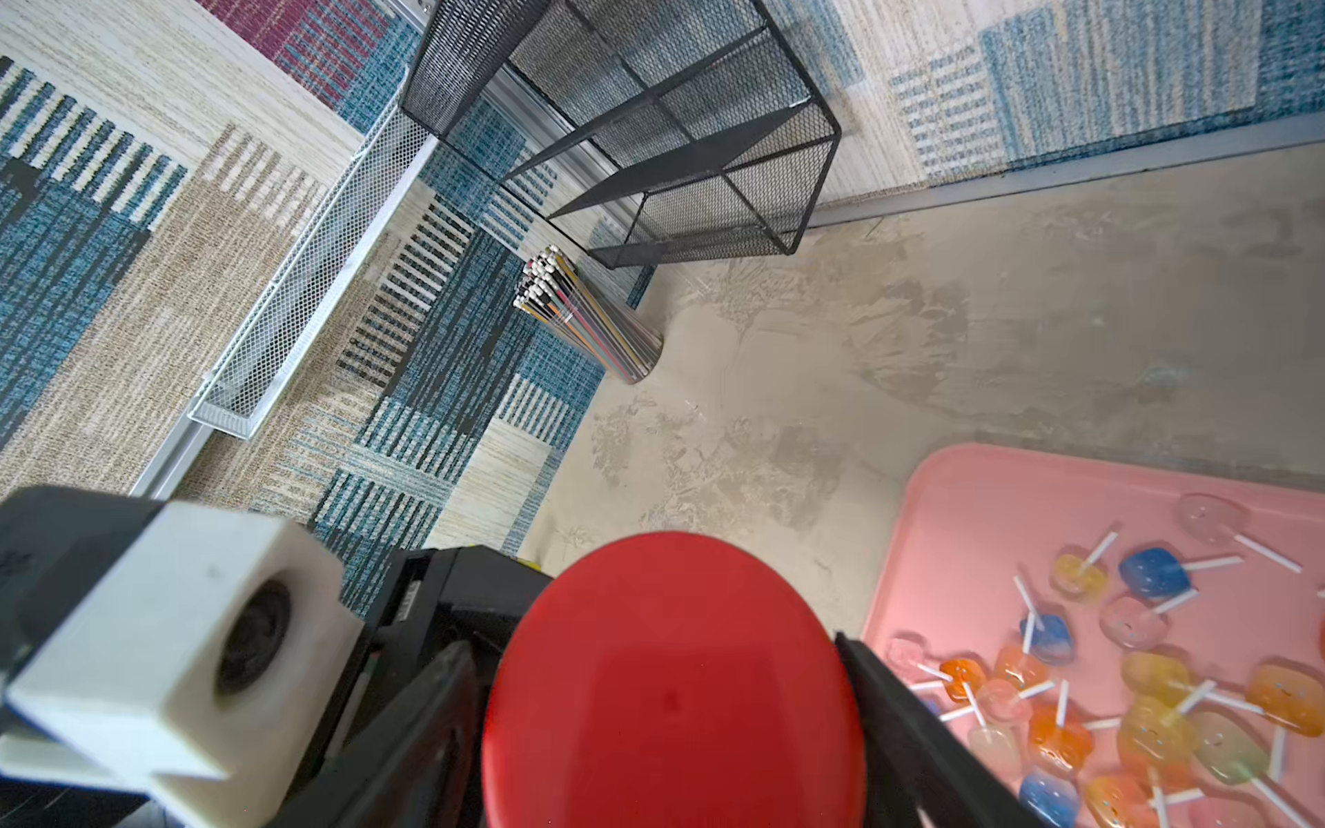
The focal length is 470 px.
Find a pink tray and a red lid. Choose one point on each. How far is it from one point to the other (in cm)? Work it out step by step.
Pink tray: at (996, 507), depth ≈ 29.3 cm
Red lid: at (673, 702), depth ≈ 8.0 cm
Difference across the image ≈ 21.2 cm
Depth difference = 29.3 - 8.0 = 21.3 cm
Straight-line distance = √(difference across the image² + depth difference²) = √(21.2² + 21.3²) = 30.1 cm
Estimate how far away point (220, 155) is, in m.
0.50
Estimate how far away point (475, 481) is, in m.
0.71
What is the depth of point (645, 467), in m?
0.56
